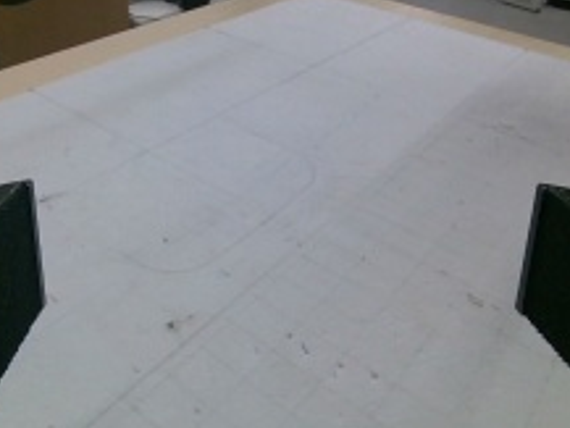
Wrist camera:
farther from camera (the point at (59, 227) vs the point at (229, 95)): The point at (229, 95).
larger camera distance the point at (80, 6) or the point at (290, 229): The point at (80, 6).
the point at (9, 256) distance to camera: 8 centimetres.
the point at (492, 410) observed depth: 24 centimetres.
